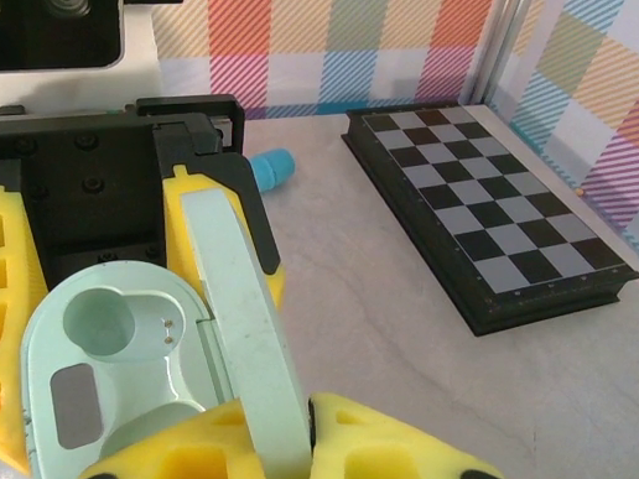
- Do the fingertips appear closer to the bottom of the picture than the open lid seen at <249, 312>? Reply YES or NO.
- YES
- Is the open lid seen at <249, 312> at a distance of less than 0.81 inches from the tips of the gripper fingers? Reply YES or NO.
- NO
